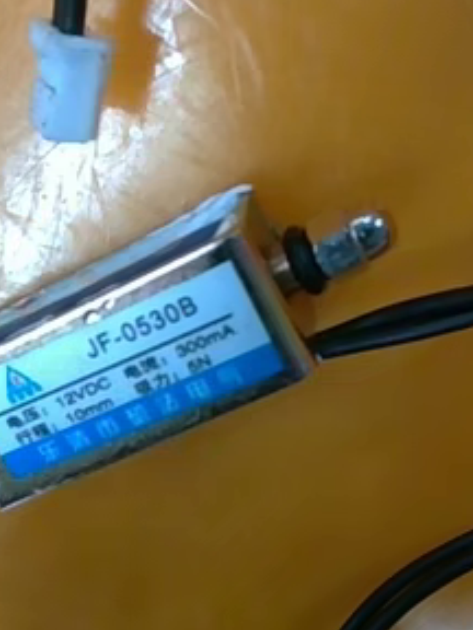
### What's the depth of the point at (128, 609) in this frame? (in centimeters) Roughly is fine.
approximately 10 centimeters

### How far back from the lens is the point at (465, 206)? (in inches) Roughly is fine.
approximately 3 inches

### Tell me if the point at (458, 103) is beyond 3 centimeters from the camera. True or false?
true

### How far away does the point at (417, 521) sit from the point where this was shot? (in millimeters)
approximately 90 millimeters

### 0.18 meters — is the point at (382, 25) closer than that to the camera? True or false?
true

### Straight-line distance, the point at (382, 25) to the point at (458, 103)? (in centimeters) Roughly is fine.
approximately 1 centimeter

